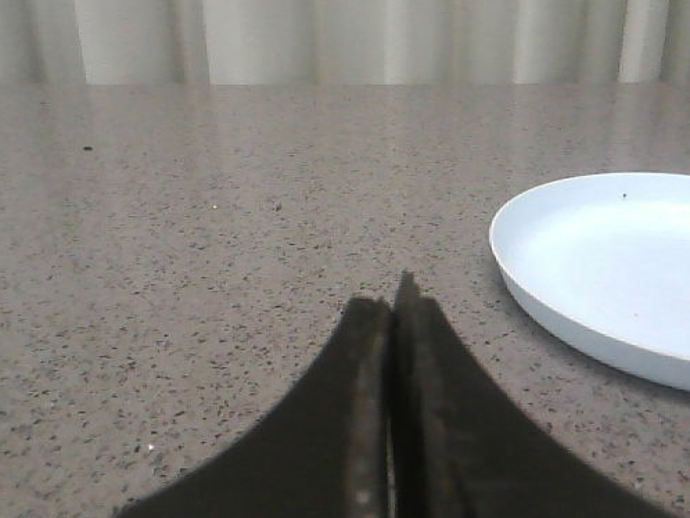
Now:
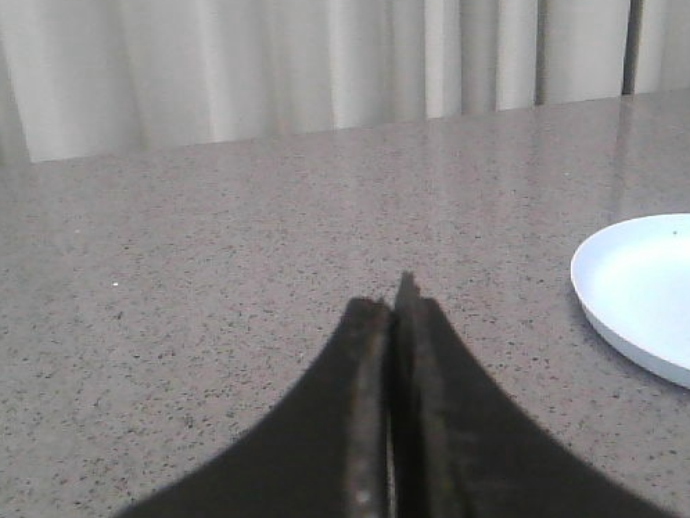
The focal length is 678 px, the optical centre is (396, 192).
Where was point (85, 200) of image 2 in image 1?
[255, 116]
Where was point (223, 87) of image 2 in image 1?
[403, 27]
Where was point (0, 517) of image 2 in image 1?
[132, 361]
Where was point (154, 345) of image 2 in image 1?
[310, 236]
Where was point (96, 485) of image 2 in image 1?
[236, 349]
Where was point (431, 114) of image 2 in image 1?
[623, 79]
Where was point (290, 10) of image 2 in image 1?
out of view
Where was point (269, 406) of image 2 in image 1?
hidden
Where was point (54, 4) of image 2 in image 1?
out of view
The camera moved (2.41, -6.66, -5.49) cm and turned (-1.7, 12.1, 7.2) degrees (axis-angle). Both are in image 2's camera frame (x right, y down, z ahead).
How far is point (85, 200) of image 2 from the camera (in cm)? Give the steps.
Same point in image 1: (255, 116)
Lens distortion: small
With the camera's turn undone = (255, 116) rotated by (1.7, -12.1, -7.2) degrees = (85, 118)
Shift in y = 118 - 200 = -82 px
Pixels from centre = 118 - 192 = -74 px
Depth = (focal length * move down - pixels from centre * move ahead) / shift = (678 * (-6.66) - (-74) * (-5.49)) / (-82) = (-4515.48 - 406.26) / (-82) = -4921.74 / (-82) = 60.0 cm
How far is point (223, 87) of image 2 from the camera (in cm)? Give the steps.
Same point in image 1: (403, 27)
Lens distortion: small
With the camera's turn undone = (403, 27) rotated by (1.7, -12.1, -7.2) degrees = (235, 11)
Shift in y = 11 - 87 = -76 px
Pixels from centre = 11 - 192 = -181 px
Depth = (focal length * move down - pixels from centre * move ahead) / shift = (678 * (-6.66) - (-181) * (-5.49)) / (-76) = (-4515.48 - 993.69) / (-76) = -5509.17 / (-76) = 72.5 cm
